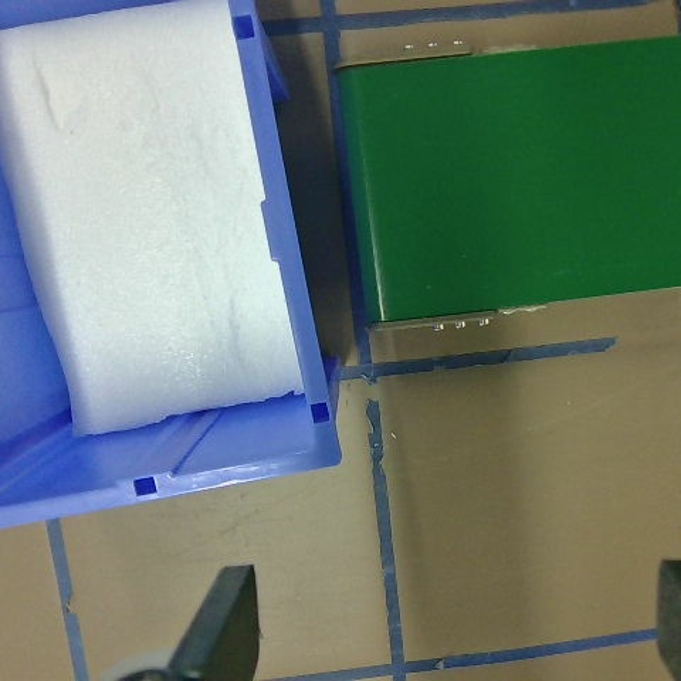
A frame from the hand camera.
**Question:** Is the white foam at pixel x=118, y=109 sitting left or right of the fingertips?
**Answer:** Pretty sure it's left.

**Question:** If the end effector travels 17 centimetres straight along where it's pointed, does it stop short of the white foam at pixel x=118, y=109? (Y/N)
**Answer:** Y

